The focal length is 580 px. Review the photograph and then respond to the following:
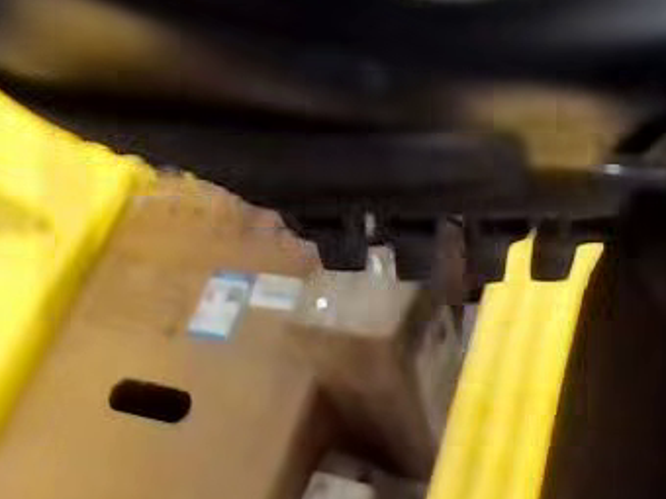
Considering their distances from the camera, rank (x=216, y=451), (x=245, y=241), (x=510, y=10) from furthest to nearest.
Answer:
(x=245, y=241), (x=216, y=451), (x=510, y=10)

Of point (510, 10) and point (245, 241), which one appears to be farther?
point (245, 241)

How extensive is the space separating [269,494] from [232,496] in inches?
1.28

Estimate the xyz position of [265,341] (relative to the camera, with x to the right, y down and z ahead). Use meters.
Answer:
(-0.057, 0.081, 0.523)

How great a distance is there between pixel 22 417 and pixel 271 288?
0.26m

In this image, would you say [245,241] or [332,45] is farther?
[245,241]

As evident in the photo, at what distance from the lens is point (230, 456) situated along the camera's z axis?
48.2cm

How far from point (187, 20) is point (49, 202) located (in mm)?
642

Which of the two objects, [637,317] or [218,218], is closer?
[637,317]

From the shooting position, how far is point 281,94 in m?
0.05

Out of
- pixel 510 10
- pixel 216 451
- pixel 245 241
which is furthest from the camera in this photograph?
pixel 245 241

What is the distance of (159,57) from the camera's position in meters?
0.05

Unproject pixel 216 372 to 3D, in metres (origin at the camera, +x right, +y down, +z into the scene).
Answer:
(-0.099, 0.109, 0.530)

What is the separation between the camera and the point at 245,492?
0.46m

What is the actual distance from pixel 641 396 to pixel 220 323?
0.52m

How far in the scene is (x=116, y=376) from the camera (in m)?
0.58

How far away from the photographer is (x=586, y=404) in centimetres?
6.7

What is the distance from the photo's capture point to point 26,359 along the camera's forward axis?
0.62m

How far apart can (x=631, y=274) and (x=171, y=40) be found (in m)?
0.05

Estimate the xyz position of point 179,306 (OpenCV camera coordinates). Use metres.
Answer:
(-0.140, 0.056, 0.587)

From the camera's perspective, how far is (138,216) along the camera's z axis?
0.68 metres

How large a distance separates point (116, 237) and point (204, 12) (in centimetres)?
65.7

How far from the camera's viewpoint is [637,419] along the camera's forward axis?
0.06 metres
